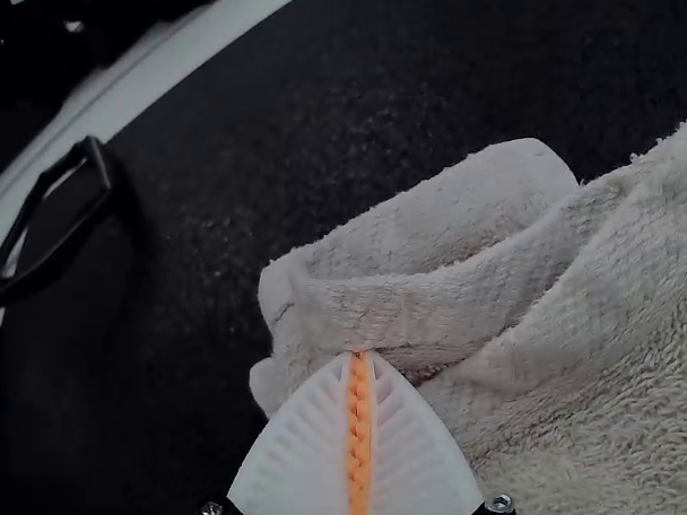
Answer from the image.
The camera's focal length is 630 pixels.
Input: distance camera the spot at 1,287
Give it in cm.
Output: 24.9
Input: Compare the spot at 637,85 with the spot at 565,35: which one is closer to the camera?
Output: spot at 637,85
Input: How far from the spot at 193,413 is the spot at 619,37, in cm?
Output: 19.0
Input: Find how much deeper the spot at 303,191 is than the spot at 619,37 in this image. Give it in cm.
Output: 4.8
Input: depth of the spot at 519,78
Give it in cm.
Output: 19.7
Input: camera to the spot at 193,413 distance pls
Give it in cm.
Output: 19.2
